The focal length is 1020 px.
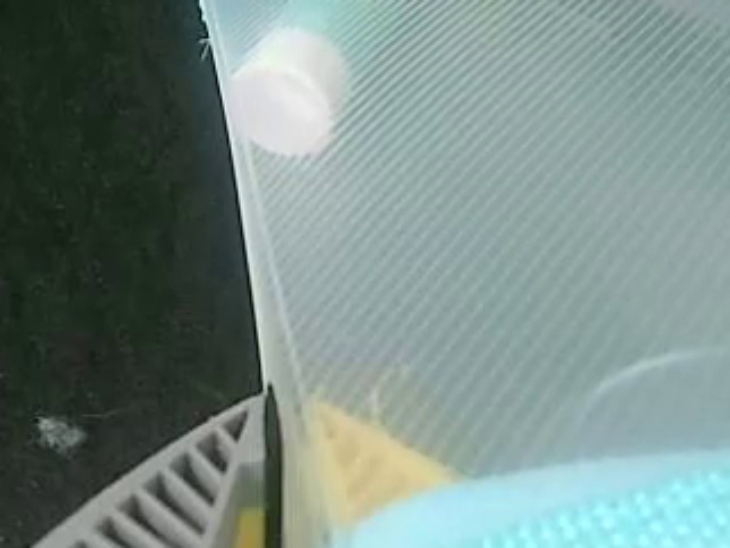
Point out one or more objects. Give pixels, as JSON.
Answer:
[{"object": "white-capped tube", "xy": [318, 46]}]

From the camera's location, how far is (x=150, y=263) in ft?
1.09

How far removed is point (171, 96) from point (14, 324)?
3.52 inches

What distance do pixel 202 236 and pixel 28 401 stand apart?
7.6cm

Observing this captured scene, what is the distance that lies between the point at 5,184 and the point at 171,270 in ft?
0.21

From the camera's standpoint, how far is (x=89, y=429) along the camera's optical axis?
32.5 centimetres

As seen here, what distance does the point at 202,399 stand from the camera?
1.053ft

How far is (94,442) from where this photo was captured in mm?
324

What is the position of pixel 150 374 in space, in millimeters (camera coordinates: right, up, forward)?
(-67, -32, 325)

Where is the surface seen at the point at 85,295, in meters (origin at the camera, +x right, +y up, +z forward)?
(-0.090, -0.007, 0.333)

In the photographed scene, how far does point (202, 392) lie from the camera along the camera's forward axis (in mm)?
322

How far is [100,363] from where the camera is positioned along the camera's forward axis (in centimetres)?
32.8

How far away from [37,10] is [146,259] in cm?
9.0

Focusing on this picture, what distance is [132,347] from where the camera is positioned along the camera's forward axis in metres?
0.33

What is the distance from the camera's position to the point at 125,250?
13.12 inches
